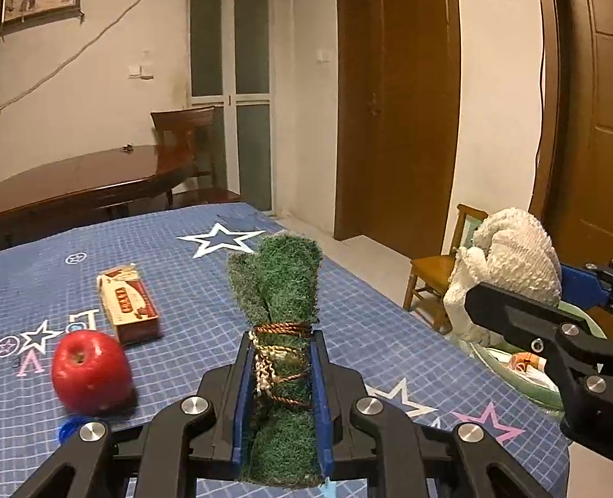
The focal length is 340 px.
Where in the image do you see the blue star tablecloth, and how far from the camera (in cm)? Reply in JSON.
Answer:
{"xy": [9, 310], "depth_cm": 34.6}

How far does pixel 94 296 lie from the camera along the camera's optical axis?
40.7cm

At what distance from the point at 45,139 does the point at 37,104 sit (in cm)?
24.6

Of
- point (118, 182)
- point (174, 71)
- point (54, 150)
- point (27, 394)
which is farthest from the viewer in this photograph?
point (174, 71)

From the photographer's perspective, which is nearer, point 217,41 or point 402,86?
point 402,86

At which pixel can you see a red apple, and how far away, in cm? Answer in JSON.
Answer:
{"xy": [92, 370], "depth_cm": 22.1}

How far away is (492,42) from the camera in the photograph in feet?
3.57

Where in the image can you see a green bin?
(534,376)

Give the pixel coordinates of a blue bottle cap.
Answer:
(70, 428)

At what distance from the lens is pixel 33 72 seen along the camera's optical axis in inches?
53.87

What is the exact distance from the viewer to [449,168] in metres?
1.50

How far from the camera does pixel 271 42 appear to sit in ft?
7.21

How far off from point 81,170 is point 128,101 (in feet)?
2.82

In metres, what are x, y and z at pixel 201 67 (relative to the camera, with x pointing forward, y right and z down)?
(2.054, -0.723, -1.299)

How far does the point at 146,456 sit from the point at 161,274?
457 mm

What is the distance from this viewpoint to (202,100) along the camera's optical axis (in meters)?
2.15

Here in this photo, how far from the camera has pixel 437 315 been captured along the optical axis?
1.36m

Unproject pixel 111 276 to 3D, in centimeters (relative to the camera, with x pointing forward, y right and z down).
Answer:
(41.2, -27.2, 3.7)

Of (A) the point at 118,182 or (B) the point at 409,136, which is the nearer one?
(A) the point at 118,182

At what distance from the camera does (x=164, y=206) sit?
1977 millimetres

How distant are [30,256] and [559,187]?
6.130 feet
